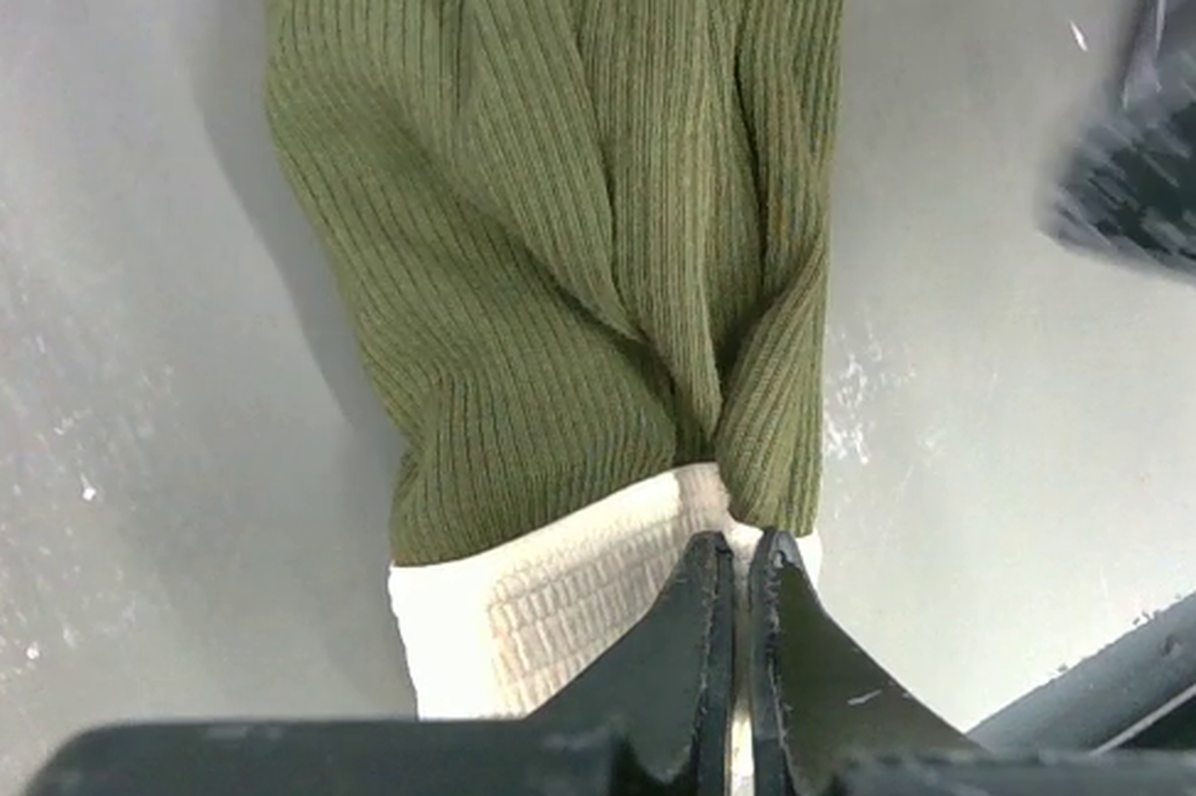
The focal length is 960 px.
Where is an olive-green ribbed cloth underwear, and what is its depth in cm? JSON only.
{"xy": [553, 57], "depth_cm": 12.8}
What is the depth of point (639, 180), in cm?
13.3
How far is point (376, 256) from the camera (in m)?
0.130
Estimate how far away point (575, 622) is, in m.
0.134
